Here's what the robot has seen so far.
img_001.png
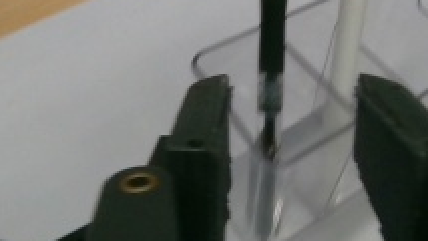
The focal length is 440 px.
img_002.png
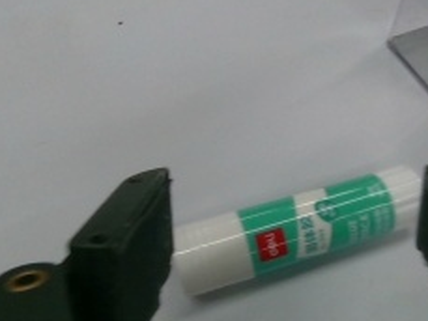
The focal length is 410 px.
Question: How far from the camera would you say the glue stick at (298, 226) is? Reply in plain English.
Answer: Looks like 14.3 centimeters.

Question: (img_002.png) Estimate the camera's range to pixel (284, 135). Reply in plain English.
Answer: 19.5 centimeters.

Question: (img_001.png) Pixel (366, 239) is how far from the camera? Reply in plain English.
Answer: The depth is 23.7 centimeters.

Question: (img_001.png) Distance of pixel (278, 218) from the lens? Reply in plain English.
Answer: About 20.0 centimeters.

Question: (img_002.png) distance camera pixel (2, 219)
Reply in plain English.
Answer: 18.1 centimeters or so.

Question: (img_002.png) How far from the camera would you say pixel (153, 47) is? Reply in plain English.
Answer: The camera is 23.3 centimeters from pixel (153, 47).

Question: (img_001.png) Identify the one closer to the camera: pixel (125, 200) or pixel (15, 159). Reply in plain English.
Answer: Should be pixel (125, 200).

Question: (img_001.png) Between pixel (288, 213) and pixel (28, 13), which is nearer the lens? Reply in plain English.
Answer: Pixel (288, 213) is the nearer one.

